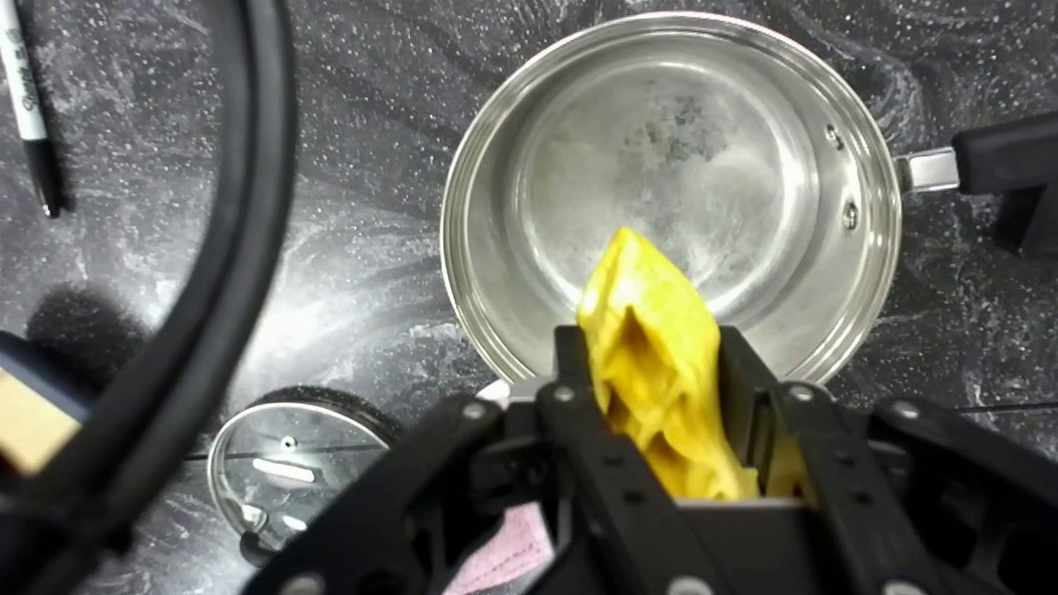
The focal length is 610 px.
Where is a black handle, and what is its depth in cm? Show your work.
Location: (1003, 152)
Edge pixels: (1003, 123), (1014, 189)
Apparent size = √((1014 - 1003)² + (189 - 123)²) = 67 px
Real size ≈ 2.3 cm
Depth = focal length × real size / apparent size = 610 × 2.3 / 67 = 20.9 cm
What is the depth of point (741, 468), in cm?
14.9
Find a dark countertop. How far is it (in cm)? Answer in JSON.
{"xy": [372, 207], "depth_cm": 36.1}
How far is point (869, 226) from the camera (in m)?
0.232
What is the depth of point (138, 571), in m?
0.528
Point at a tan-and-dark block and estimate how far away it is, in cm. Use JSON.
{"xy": [37, 426], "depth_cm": 45.3}
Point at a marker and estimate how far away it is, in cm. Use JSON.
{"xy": [31, 120], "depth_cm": 36.4}
